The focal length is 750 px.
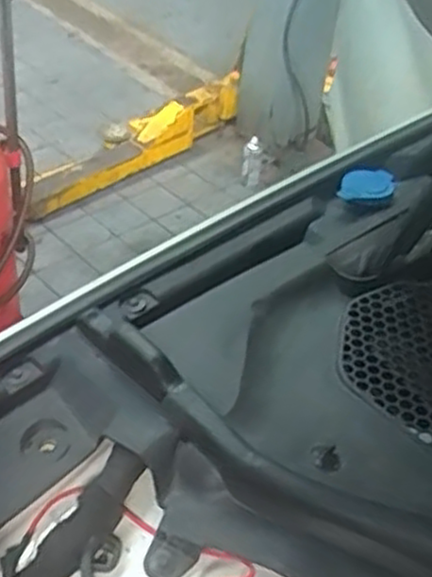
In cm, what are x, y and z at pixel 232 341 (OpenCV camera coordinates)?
(1.3, 4.1, 58.8)

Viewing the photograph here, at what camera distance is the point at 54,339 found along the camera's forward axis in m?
0.596

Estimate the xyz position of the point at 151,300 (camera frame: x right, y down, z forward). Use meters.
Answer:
(-0.055, 0.010, 0.629)

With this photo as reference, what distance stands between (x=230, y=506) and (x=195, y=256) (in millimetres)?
239

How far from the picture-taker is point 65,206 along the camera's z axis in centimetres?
253.7

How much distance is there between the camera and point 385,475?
514mm

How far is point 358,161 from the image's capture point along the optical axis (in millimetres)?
765

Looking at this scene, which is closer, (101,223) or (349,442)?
(349,442)

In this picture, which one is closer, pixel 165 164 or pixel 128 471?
pixel 128 471

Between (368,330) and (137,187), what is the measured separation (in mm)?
2150

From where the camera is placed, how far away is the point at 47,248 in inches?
92.62

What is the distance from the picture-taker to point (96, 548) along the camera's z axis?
495 mm

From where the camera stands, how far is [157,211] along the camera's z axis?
259.8cm

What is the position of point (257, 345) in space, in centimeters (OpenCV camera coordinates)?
(3.2, 4.4, 59.3)

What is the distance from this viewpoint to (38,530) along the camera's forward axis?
51.7cm

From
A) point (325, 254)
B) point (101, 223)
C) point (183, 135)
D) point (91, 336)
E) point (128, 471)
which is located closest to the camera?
point (128, 471)

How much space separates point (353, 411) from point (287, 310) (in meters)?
0.112

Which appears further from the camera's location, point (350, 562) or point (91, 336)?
point (91, 336)

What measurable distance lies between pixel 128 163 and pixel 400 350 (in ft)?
7.049

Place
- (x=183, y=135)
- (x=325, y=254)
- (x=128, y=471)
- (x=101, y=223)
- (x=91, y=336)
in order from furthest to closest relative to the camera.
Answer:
(x=183, y=135) → (x=101, y=223) → (x=325, y=254) → (x=91, y=336) → (x=128, y=471)

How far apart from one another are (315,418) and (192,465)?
9.5cm

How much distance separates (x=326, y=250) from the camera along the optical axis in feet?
2.256

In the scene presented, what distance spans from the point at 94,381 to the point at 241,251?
0.195m
